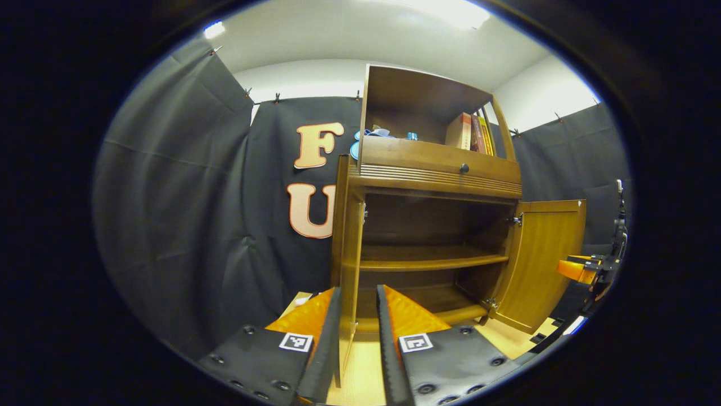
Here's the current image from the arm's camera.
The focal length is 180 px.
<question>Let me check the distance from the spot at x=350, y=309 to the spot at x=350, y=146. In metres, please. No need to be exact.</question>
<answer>Roughly 0.89 m.</answer>
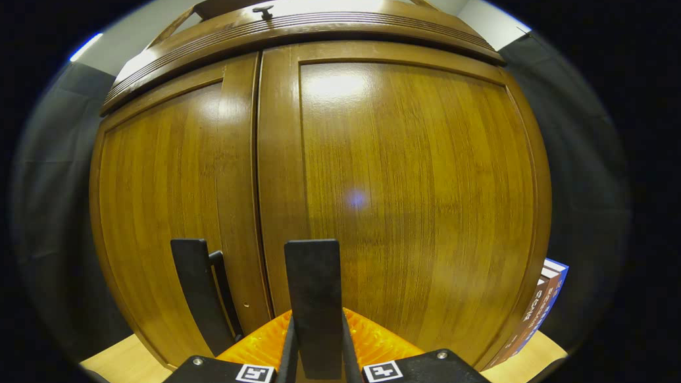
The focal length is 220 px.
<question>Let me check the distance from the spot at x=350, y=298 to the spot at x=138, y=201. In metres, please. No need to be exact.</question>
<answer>Roughly 0.22 m.</answer>
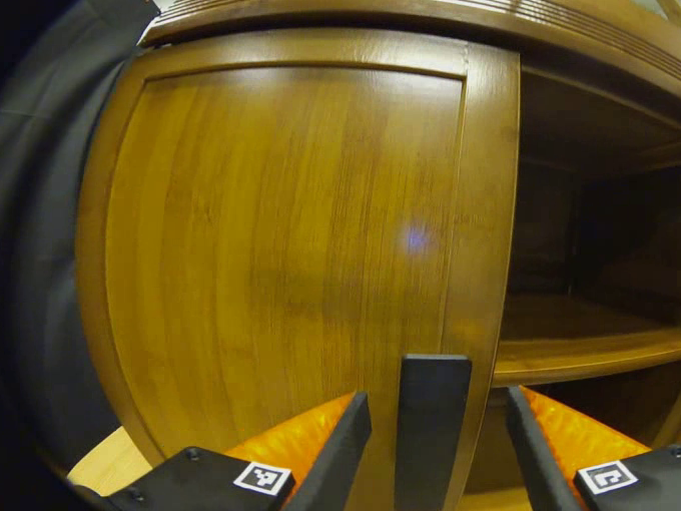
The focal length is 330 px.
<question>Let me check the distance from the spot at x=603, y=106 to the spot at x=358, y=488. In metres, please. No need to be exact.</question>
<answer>Roughly 0.38 m.</answer>
